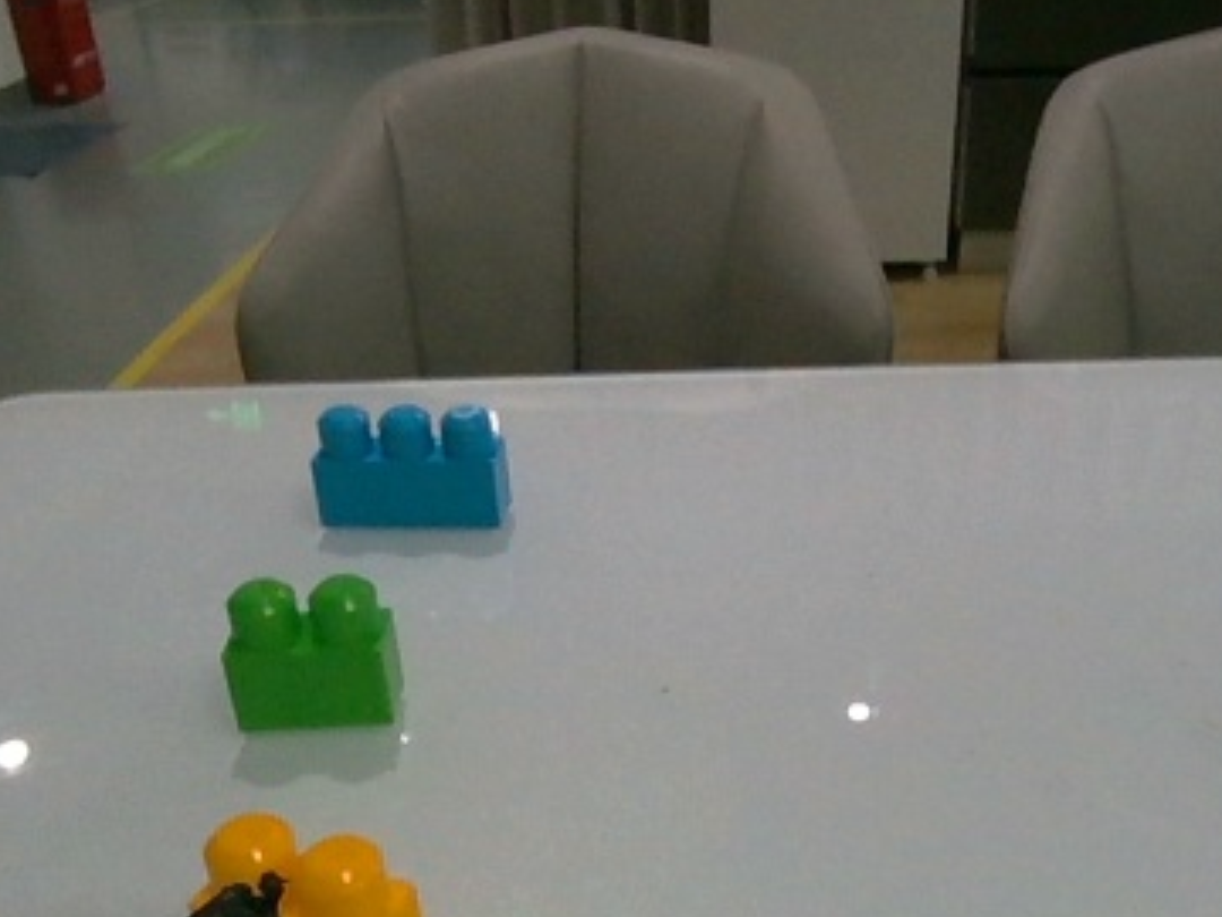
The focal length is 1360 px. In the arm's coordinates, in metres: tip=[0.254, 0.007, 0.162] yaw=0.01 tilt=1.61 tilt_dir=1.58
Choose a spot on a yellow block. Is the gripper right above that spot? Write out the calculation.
Yellow block: pixel (320, 915)
Going straight down, the gripper lands: below the picture
Gap right in the picture ~ -0.109 m
Gap up in the picture ~ 0.227 m
Picture right, in the arm's axes = (cos(yaw), sin(yaw)) = (cos(0.01), sin(0.01)) = (1.000, 0.010)
Picture up, in the arm's axes = (-sin(yaw), cos(yaw)) = (-0.010, 1.000)
Move = gap right * picture right + gap up * picture up = -0.109 * (1.000, 0.010) + 0.227 * (-0.010, 1.000) = (-0.111, 0.226) m
New position = tip + move = (0.254, 0.007) + (-0.111, 0.226) = (0.143, 0.233) m
Length of the move = sqrt((-0.111)**2 + 0.226**2) = 0.252 m
Lined up (within 0.02 m)? 0.252 >= 0.02, so no
